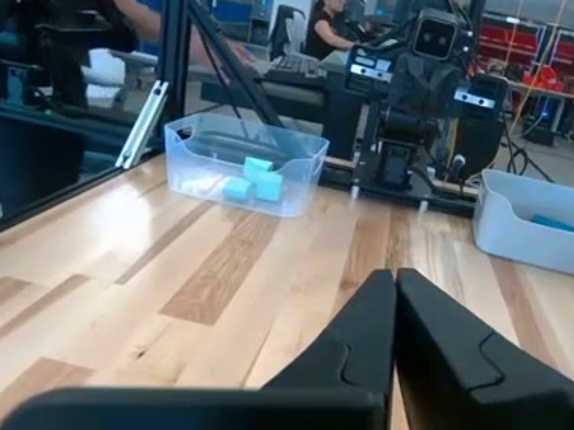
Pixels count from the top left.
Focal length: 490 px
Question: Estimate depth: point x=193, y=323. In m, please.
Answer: 0.404 metres

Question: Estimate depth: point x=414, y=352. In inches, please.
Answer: 3.3 inches

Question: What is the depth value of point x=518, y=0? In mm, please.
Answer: 4286 millimetres

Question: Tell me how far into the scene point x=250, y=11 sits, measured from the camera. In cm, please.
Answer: 447.8 centimetres

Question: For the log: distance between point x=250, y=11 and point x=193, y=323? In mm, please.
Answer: 4515 millimetres

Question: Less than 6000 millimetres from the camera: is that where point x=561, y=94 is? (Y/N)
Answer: Y

